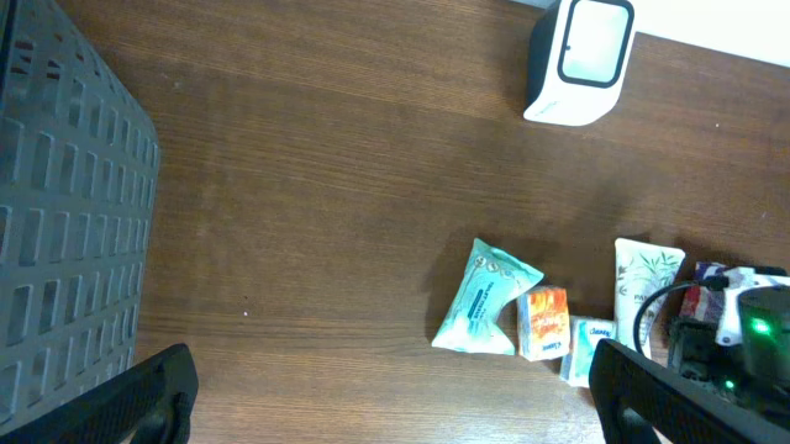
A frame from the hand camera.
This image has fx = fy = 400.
### From fingertips to the grey basket at (78,135), what's the distance, in inches? Format: JSON
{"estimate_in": 9.1}

